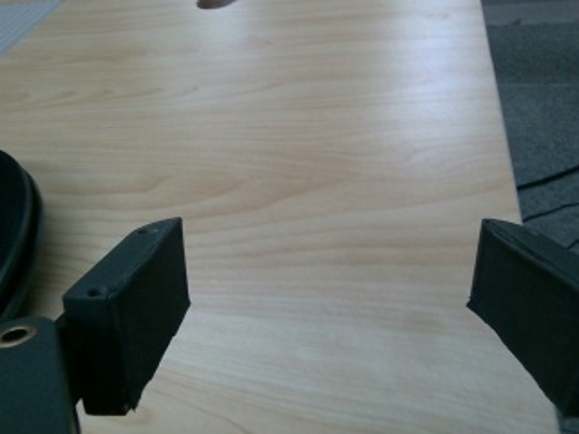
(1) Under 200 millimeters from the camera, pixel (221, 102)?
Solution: nope
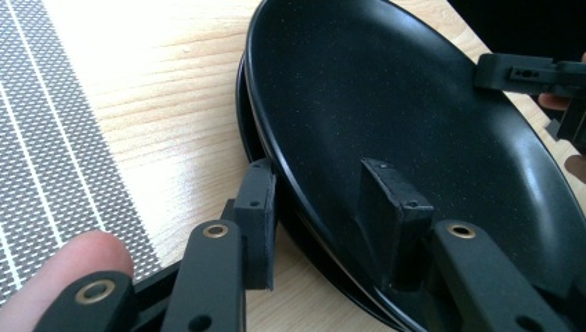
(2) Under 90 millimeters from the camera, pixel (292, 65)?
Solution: nope
